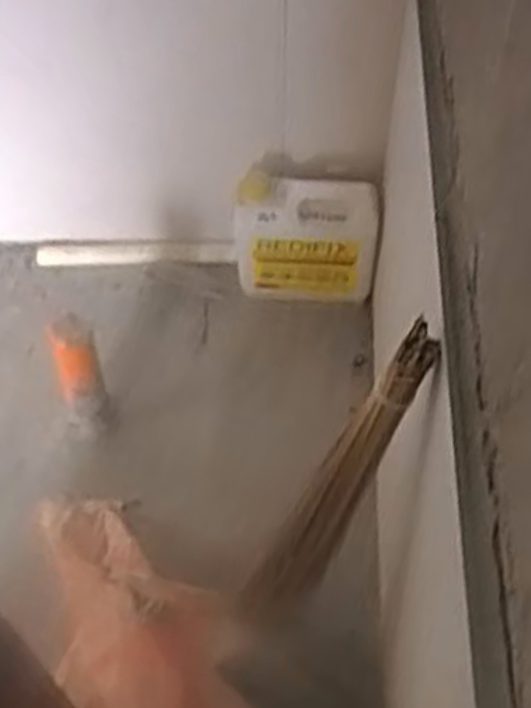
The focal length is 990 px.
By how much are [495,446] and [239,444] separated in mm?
777

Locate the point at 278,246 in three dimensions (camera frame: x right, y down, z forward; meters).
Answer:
(0.021, -0.172, 1.572)

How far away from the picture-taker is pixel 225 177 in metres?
1.580

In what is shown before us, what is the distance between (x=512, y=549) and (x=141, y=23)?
94.8cm

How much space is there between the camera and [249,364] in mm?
1625

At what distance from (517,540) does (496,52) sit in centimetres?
46.8

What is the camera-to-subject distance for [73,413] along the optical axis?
156.8cm

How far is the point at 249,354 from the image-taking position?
5.369ft

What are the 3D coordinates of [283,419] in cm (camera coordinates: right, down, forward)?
(2.8, 9.8, 154.9)

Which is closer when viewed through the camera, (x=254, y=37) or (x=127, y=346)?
(x=254, y=37)

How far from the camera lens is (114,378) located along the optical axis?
64.26 inches

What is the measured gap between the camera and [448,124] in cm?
105.3

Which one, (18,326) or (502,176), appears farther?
(18,326)

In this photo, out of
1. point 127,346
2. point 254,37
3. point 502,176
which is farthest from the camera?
point 127,346

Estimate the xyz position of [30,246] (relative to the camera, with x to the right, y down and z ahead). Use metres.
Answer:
(-0.414, -0.191, 1.759)

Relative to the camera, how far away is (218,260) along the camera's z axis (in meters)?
1.714

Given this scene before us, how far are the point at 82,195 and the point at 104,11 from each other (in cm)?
38.4

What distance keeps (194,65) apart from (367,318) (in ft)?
1.708

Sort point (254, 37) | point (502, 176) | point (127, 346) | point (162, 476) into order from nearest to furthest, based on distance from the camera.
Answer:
point (502, 176) → point (254, 37) → point (162, 476) → point (127, 346)

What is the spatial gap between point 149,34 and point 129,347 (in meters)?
0.527

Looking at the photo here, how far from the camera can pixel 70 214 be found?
1.696 meters

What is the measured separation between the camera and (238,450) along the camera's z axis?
1.506 meters
